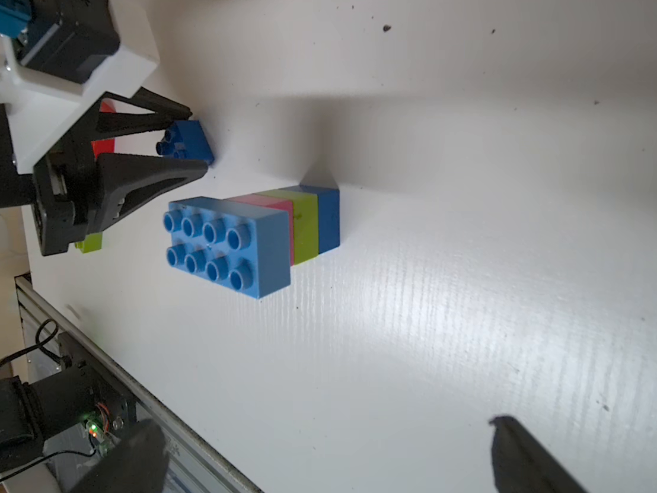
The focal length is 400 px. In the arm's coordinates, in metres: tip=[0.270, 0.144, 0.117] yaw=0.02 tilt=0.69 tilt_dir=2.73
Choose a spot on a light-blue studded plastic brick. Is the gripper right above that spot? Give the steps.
Light-blue studded plastic brick: at (226, 236)
Going straight down, the gripper lands at: (466, 299)
Error right in the picture ≈ -0.081 m
Error up in the picture ≈ 0.029 m
Picture right, in the arm's axes = (cos(yaw), sin(yaw)) = (cos(0.02), sin(0.02)) = (1.000, 0.020)
Picture up, in the arm's axes = (-sin(yaw), cos(yaw)) = (-0.020, 1.000)
Move = error right × picture right + error up × picture up = -0.081 × (1.000, 0.020) + 0.029 × (-0.020, 1.000) = (-0.082, 0.027) m
Target = tip + move = (0.270, 0.144) + (-0.082, 0.027) = (0.188, 0.171) m
Length of the move = √((-0.082)² + 0.027²) = 0.086 m
Lined up (within 0.02 m)? 0.086 ≥ 0.02, so no
